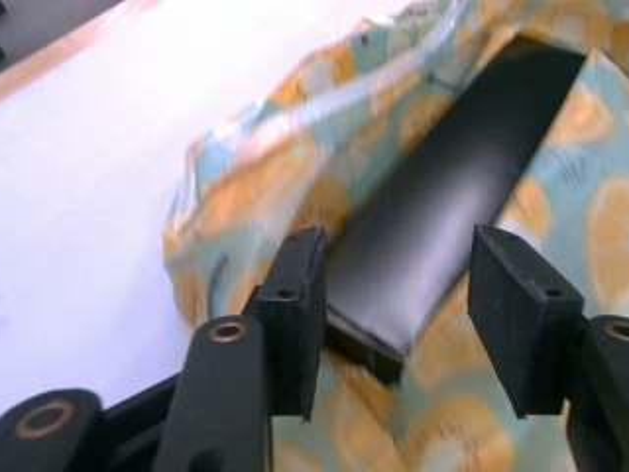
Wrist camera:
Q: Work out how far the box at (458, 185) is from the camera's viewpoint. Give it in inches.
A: Estimated at 6.5 inches.
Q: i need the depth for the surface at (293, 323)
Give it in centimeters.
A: I'd say 7.5 centimeters.
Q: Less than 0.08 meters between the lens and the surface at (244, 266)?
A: no
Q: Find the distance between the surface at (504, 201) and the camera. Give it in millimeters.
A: That's 159 millimeters.
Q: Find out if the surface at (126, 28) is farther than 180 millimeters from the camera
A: yes
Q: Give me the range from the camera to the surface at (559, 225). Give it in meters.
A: The surface at (559, 225) sits about 0.138 meters away.
